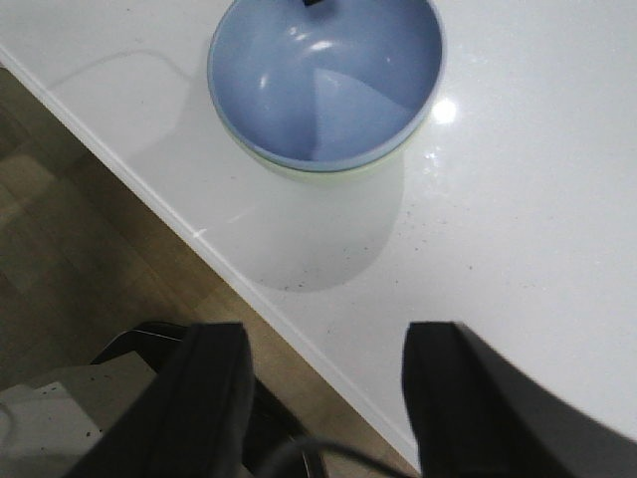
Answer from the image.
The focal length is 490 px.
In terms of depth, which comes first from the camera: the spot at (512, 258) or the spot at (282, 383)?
The spot at (512, 258)
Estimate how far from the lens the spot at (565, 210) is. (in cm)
31.8 centimetres
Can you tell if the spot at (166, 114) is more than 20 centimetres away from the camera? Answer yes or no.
Yes
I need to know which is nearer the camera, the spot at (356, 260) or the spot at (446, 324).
The spot at (446, 324)
